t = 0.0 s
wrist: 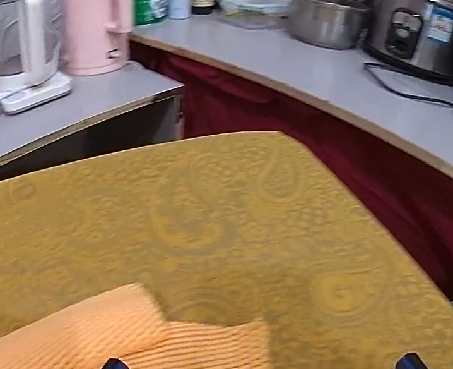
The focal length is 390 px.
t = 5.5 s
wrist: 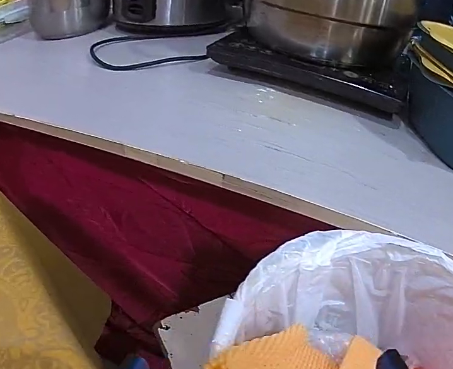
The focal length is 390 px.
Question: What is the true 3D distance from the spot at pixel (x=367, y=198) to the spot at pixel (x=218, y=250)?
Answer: ~12.5 inches

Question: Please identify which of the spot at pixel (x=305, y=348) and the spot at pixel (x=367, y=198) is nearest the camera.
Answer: The spot at pixel (x=305, y=348)

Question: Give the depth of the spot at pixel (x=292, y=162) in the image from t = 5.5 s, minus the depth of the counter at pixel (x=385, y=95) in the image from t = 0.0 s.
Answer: -8.9 inches

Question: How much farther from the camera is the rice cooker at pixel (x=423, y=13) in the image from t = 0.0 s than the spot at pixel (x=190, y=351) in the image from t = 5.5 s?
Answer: 6.7 inches

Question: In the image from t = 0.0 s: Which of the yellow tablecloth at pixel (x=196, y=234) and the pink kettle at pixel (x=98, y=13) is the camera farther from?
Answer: The pink kettle

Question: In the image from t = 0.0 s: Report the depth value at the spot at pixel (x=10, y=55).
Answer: ~24.6 inches

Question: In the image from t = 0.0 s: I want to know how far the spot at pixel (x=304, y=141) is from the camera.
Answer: ~28.2 inches

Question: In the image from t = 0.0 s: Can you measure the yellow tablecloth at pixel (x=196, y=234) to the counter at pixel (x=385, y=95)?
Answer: ~17.4 inches

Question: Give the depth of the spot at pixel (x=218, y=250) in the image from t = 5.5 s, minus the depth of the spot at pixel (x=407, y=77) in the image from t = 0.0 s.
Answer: -4.3 inches

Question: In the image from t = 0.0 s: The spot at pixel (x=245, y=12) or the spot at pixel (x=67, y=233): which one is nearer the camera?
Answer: The spot at pixel (x=67, y=233)

